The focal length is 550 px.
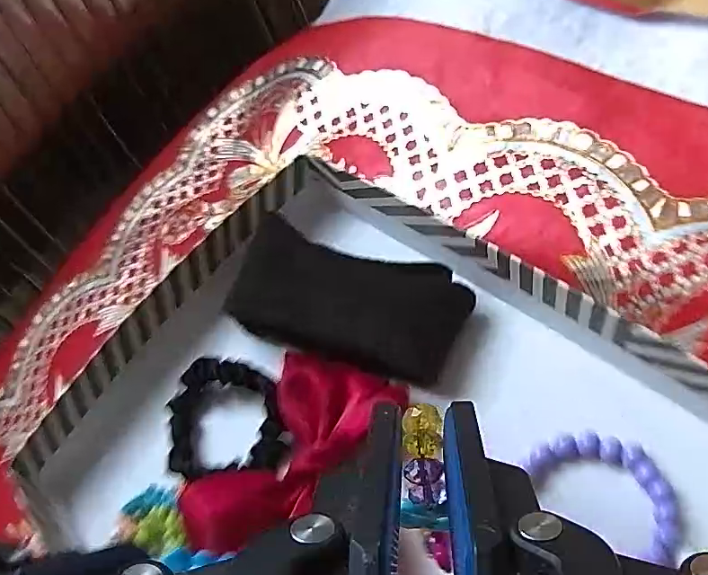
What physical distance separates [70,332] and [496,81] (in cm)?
28.9

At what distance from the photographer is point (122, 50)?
43.5cm

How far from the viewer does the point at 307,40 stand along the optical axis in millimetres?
354

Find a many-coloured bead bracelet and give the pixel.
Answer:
(422, 427)

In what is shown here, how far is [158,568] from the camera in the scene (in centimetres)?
6.9

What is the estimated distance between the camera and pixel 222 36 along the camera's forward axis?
0.504 metres

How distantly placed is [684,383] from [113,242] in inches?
13.30

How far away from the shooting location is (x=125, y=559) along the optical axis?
164 millimetres

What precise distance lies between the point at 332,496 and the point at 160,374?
7.87 inches

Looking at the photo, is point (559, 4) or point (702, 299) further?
point (559, 4)

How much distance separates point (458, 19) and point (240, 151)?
0.528ft

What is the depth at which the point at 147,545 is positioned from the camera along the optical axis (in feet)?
0.706

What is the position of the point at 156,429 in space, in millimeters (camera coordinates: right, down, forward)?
(-98, 69, 255)

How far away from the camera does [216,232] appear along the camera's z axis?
266 millimetres

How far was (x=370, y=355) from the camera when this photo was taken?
0.717 ft

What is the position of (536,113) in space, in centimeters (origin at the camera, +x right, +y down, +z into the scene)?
(8.8, -8.5, 25.0)

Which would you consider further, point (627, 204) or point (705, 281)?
point (627, 204)

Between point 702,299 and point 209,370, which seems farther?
point 209,370
